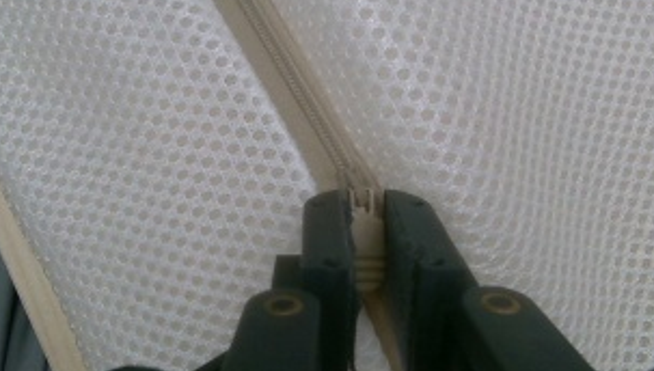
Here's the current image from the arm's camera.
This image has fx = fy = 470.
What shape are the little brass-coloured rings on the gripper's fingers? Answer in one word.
Round
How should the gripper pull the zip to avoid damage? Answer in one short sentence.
Hold the slider firmly and pull it gently along the line of the teeth.
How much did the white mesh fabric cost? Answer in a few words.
Can't tell from the photo.
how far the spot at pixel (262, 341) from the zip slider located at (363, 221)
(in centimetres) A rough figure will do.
around 4 cm
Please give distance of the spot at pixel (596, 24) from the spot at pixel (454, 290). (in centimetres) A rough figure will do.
around 12 cm
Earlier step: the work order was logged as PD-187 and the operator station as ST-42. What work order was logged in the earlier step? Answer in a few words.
PD-187
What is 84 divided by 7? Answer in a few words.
It is 12.
